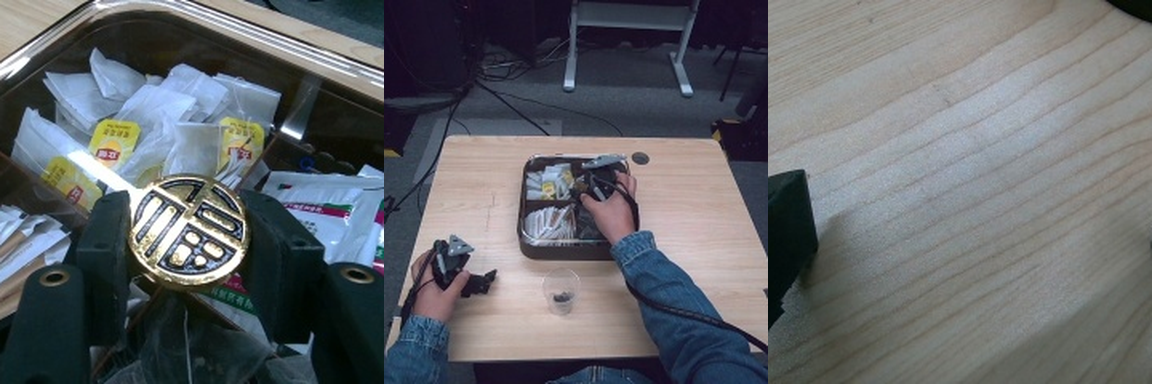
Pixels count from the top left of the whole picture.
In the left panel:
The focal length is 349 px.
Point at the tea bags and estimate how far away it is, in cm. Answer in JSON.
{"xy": [167, 120], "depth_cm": 17.0}
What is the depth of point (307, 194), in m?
0.17
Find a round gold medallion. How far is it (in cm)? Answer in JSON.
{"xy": [188, 231], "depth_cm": 9.1}
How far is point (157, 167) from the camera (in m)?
0.16
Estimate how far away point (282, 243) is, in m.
0.07
